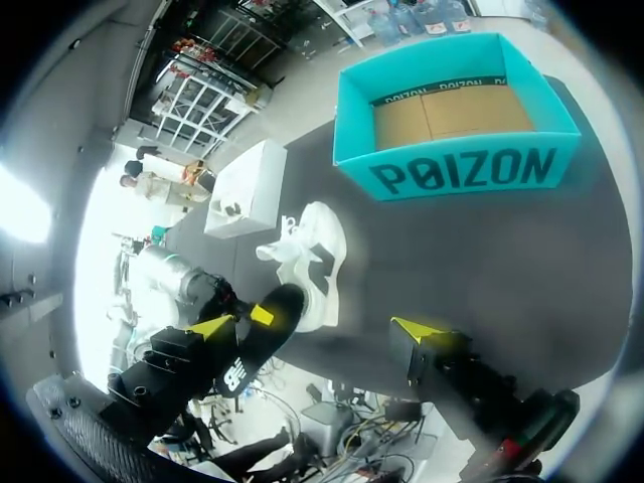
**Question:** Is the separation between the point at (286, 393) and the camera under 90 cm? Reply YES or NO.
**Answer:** NO

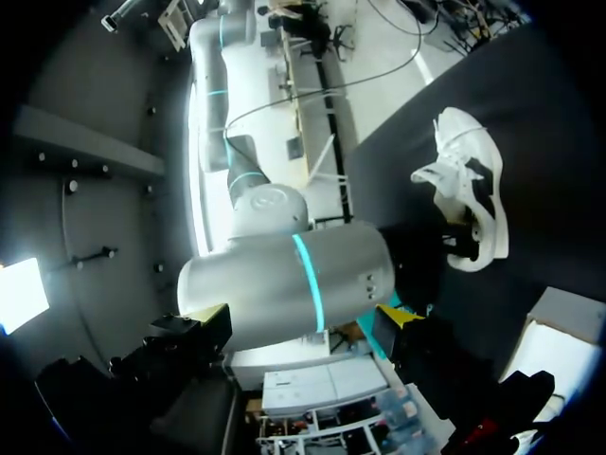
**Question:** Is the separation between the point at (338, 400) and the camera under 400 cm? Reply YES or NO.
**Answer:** YES

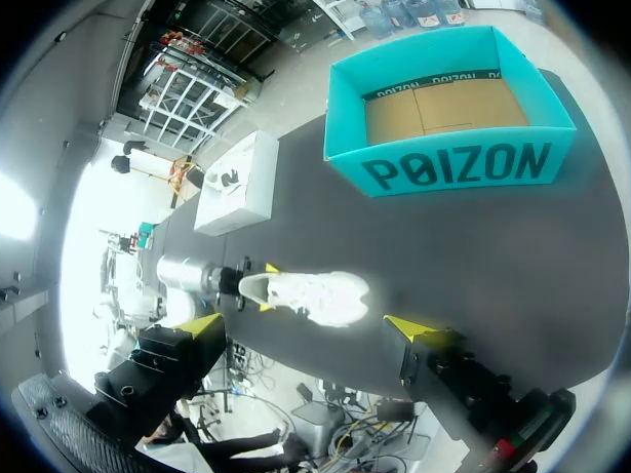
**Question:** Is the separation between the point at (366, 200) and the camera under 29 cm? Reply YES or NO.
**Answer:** NO

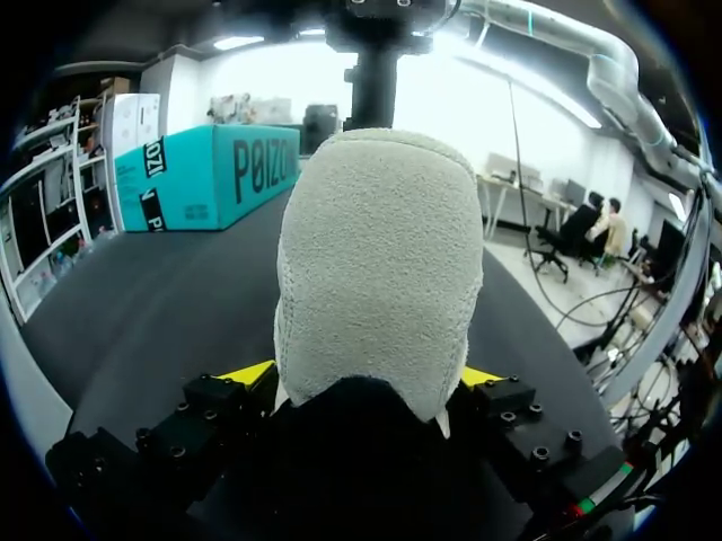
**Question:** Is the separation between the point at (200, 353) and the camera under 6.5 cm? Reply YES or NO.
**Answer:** NO

